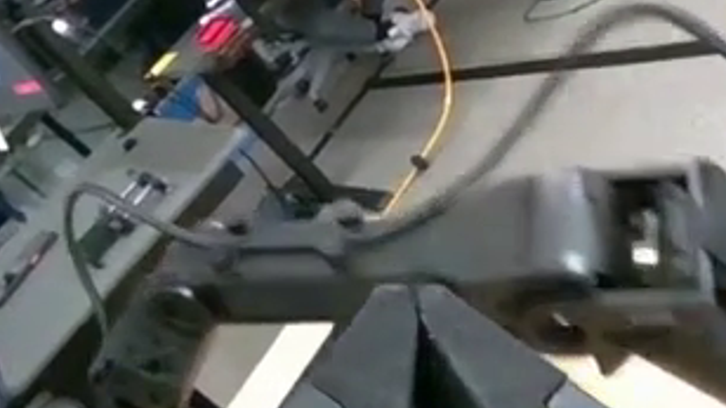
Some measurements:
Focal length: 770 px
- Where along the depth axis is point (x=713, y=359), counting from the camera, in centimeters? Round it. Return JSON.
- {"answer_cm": 31}
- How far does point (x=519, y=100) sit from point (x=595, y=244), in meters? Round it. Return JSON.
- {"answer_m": 2.42}
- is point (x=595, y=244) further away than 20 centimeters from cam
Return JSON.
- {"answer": true}
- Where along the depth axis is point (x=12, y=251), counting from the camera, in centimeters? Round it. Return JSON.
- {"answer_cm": 137}
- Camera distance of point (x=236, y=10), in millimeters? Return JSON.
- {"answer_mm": 2479}
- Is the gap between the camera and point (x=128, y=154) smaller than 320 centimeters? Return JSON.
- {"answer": true}
